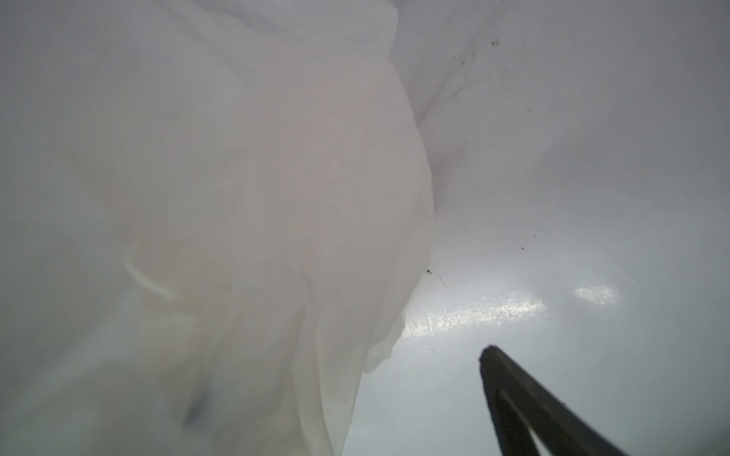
Between the spot at pixel (448, 249) and the spot at pixel (480, 272), what's the distance? Give it in inches. Number only.
=> 1.0
Range to the spot at pixel (641, 180)? Give it in inches. Number only.
=> 5.4
At what distance from the camera does the spot at pixel (587, 393) appear? Give it in inches. Number only.
=> 6.3
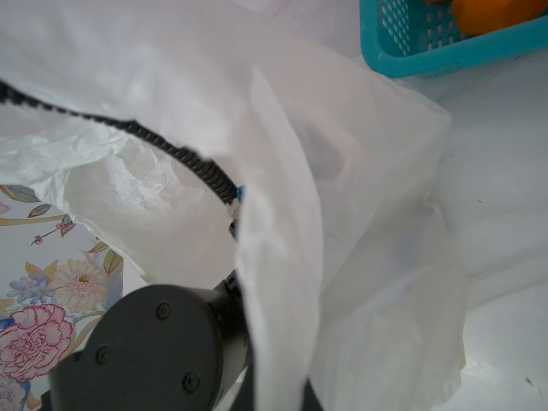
Between the spot at pixel (124, 379) and the spot at pixel (535, 335), what's the distance? Give it in inches. Number only.
=> 12.3
Range to the spot at pixel (535, 335)? Give it in inches. Number only.
=> 8.2
At what distance from the camera does the spot at pixel (124, 379) appear? Give it in inches. Number only.
=> 3.5
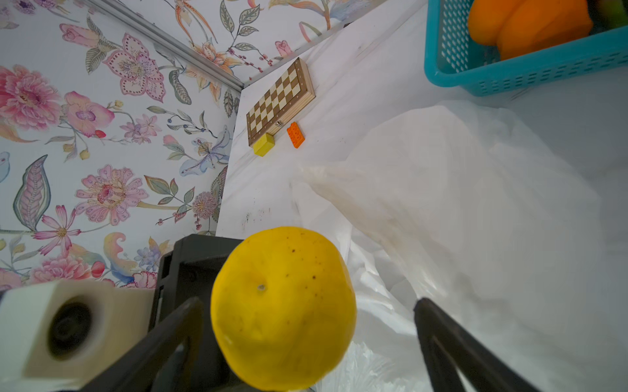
Between the spot at pixel (424, 81) and the spot at pixel (242, 374), what's the distance? Give it in inches. Number only.
=> 16.8
Range to the spot at pixel (171, 283)? Give it in inches. Number only.
=> 5.8
At what distance from the camera does the spot at pixel (291, 127) appear? Give it in inches. Number only.
=> 22.3
